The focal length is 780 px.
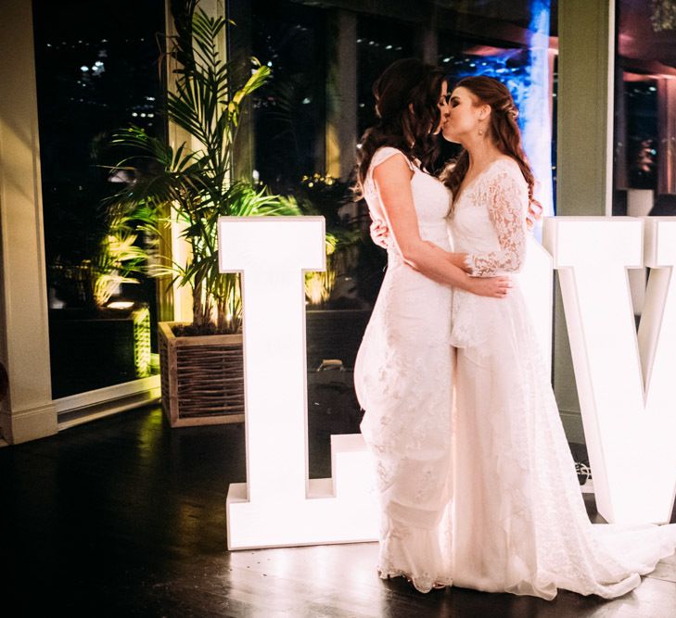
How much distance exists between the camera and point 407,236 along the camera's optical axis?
7.93 ft

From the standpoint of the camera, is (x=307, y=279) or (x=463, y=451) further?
(x=307, y=279)

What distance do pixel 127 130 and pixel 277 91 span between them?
118 centimetres

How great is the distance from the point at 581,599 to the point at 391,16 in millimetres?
4038

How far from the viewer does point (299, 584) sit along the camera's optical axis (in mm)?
2486

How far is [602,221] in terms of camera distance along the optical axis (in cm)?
287

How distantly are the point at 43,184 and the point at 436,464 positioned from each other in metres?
3.09

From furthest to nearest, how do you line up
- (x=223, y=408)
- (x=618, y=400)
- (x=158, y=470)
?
(x=223, y=408) > (x=158, y=470) > (x=618, y=400)

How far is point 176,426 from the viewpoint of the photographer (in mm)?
4578

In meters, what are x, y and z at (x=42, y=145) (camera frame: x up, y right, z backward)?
(0.93, -1.69, -4.46)

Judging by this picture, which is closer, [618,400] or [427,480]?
[427,480]

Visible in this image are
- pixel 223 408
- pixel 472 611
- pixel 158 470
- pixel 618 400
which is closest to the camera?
pixel 472 611

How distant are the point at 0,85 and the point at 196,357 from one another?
5.91 ft

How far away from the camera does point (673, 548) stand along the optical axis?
8.92 feet

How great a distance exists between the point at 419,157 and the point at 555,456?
1040 millimetres

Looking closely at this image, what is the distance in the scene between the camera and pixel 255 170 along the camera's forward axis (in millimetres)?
5566

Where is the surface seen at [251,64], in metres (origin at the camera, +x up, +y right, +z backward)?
(1.68, -0.59, -5.39)

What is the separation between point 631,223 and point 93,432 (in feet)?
10.2

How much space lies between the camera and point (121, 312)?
514cm

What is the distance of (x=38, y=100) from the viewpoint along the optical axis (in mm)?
4418

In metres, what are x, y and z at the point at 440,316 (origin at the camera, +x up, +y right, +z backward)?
(-0.02, 0.32, -2.48)

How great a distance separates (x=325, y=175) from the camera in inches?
214

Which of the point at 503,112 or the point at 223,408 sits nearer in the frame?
the point at 503,112
